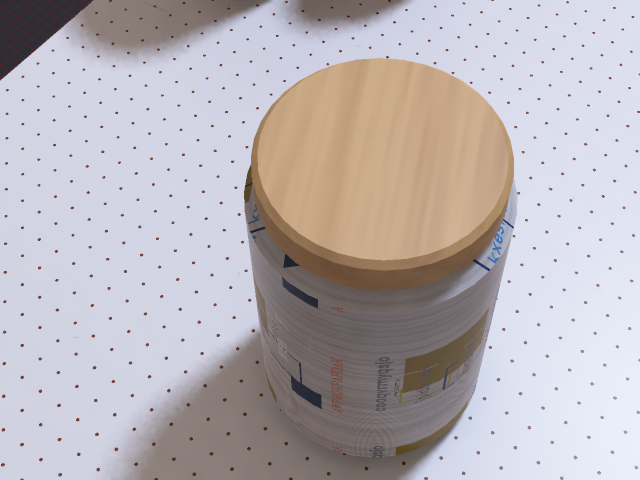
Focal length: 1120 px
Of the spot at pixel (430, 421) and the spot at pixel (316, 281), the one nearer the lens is the spot at pixel (316, 281).
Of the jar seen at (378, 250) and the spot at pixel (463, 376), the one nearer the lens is the jar seen at (378, 250).
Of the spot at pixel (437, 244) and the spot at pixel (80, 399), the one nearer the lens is the spot at pixel (437, 244).
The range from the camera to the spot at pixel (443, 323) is 33.2 cm.
